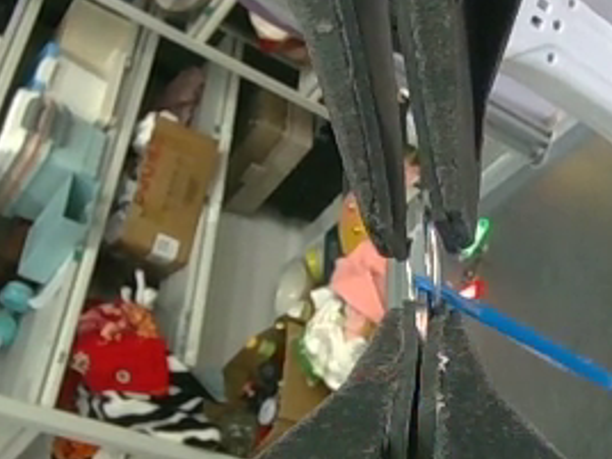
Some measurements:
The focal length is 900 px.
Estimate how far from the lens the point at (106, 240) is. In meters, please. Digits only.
2.411

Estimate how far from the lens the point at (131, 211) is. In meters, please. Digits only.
2.451

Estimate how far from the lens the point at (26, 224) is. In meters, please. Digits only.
2.465

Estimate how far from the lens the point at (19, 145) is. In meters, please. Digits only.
2.349

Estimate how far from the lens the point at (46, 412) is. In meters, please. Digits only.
2.051

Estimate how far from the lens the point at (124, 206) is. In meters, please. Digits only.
2.503

